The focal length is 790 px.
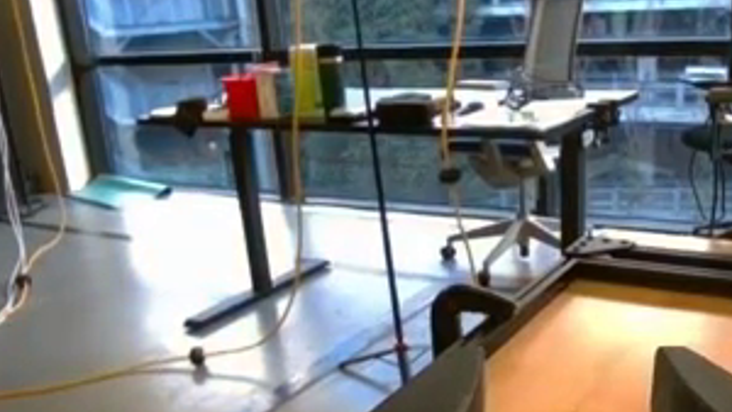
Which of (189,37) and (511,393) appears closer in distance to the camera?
(511,393)

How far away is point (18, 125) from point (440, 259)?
2.450 metres

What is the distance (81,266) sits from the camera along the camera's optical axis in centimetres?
369.1

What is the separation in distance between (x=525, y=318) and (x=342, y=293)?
2.447 metres

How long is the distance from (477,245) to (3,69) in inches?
104.14

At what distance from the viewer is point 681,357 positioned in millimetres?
93

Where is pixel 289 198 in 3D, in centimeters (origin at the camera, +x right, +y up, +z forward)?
(-35.1, 3.0, 387.9)

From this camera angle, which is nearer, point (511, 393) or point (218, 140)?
point (511, 393)

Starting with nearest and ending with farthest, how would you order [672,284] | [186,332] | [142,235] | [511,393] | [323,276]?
[511,393]
[672,284]
[186,332]
[323,276]
[142,235]

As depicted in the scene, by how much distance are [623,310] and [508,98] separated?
191.7 centimetres

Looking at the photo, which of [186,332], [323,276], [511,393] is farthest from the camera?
[323,276]

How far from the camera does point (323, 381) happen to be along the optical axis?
243.3cm

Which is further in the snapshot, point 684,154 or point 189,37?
point 189,37

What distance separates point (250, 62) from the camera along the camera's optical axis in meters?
4.098

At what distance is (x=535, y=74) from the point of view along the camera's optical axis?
9.625 ft

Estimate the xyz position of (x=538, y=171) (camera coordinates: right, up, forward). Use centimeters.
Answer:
(57.4, 11.2, 257.6)

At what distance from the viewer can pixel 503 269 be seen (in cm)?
308.0

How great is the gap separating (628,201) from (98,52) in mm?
2992

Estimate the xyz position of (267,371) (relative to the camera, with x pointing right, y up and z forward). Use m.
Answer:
(-0.301, -0.525, 2.530)

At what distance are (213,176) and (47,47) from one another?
3.532ft

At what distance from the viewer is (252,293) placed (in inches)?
122.28

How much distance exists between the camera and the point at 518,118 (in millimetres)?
2248

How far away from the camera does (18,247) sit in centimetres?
401.1
